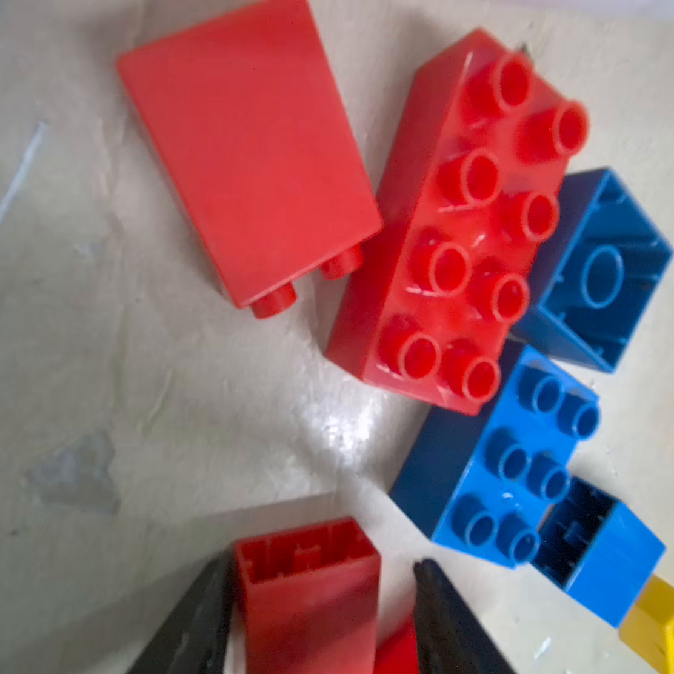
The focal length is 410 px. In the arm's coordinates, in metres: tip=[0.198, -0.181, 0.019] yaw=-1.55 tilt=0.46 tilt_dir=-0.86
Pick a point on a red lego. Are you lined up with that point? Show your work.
Red lego: pixel (233, 92)
Going straight down, the gripper lands at: (322, 588)
Gap right in the image ≈ -0.018 m
Gap up in the image ≈ 0.093 m
Image right, in the arm's axes = (cos(yaw), sin(yaw)) = (cos(-1.55), sin(-1.55)) = (0.021, -1.000)
Image up, in the arm's axes = (-sin(yaw), cos(yaw)) = (1.000, 0.021)
Move = gap right · image right + gap up · image up = -0.018 · (0.021, -1.000) + 0.093 · (1.000, 0.021) = (0.093, 0.020) m
Target = tip + move = (0.198, -0.181) + (0.093, 0.020) = (0.291, -0.161) m
Distance to move = √(0.093² + 0.020²) = 0.095 m
Lined up (within 0.02 m)? 0.095 ≥ 0.02, so no
